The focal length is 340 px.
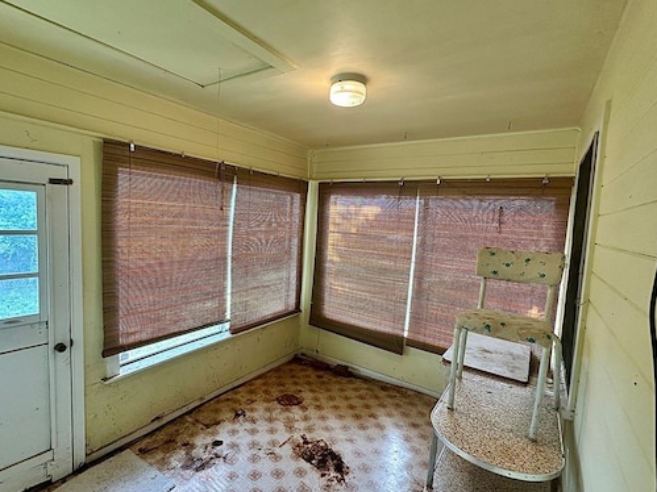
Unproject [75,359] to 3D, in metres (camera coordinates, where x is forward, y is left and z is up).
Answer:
(2.00, 1.59, -0.71)

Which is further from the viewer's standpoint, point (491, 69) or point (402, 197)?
point (402, 197)

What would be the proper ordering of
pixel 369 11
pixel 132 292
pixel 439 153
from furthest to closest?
pixel 439 153
pixel 132 292
pixel 369 11

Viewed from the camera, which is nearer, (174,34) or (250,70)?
(174,34)

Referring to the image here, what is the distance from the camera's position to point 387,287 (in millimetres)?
3581

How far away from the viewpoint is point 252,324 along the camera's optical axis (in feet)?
11.0

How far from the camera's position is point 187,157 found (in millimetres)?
2488

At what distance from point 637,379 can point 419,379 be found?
282 cm

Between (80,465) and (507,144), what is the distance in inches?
155

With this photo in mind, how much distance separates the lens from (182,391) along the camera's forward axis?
8.93 feet

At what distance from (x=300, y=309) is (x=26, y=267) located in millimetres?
2772

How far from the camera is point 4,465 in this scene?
1.74 m

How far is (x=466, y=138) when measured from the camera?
3.19 meters

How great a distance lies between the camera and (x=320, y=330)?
159 inches

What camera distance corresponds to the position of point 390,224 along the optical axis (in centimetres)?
352

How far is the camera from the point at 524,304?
299 centimetres

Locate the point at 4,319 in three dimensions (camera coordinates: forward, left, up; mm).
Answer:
(1693, 1766, -398)

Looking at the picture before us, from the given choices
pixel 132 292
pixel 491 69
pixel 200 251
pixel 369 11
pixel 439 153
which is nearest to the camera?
pixel 369 11

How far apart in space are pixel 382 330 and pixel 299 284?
1.05 m

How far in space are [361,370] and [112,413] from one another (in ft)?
7.96

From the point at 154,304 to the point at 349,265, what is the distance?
2.04m

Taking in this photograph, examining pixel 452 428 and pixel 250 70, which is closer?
pixel 452 428

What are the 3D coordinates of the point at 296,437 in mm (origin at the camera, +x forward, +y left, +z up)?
(2616, 259, -1466)
